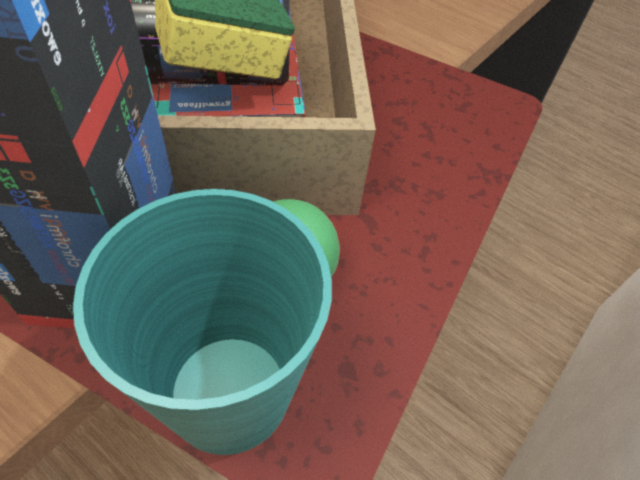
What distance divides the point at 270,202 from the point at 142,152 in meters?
0.072

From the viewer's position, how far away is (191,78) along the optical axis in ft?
1.176

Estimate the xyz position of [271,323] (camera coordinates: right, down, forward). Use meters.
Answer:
(-0.024, 0.042, 0.261)

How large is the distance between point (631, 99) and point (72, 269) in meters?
1.679

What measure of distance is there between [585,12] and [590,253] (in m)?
0.600

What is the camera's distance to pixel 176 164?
11.84 inches

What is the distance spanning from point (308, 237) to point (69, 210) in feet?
0.303

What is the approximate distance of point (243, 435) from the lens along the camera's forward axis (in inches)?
8.47

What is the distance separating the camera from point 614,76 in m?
1.570

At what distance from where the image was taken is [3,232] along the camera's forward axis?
216 mm

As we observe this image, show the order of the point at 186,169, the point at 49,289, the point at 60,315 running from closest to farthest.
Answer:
the point at 49,289
the point at 60,315
the point at 186,169

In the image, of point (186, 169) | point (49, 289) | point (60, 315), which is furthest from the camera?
point (186, 169)

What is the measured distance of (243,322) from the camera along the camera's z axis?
273mm

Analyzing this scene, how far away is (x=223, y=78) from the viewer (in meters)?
0.359

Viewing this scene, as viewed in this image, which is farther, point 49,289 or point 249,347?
point 249,347

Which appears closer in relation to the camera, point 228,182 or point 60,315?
point 60,315

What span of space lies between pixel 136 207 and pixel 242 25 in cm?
13.4

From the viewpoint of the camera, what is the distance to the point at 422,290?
317 millimetres

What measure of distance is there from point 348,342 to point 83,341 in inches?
6.18

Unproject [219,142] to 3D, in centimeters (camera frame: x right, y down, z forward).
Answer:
(-5.6, -5.4, 28.9)

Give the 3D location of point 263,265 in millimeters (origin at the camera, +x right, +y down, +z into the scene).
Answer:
(-25, 11, 234)

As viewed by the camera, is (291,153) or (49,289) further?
(291,153)

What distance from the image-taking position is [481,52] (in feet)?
1.600
